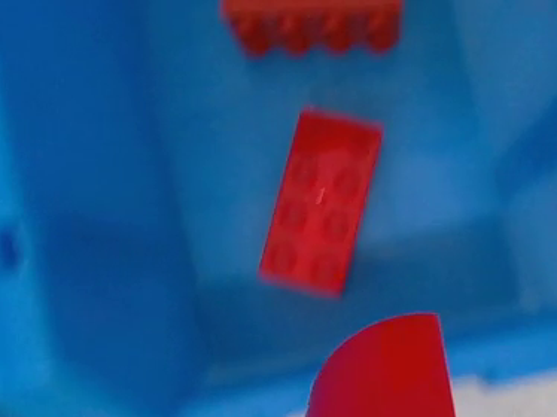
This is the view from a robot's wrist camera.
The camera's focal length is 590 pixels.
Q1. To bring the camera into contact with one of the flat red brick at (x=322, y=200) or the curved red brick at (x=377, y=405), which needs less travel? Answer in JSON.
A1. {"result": "the curved red brick"}

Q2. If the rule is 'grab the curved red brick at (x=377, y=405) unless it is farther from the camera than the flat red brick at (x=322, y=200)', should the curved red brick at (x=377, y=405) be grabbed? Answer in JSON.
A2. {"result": "yes"}

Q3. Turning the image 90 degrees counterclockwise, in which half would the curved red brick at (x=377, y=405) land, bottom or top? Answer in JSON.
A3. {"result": "top"}

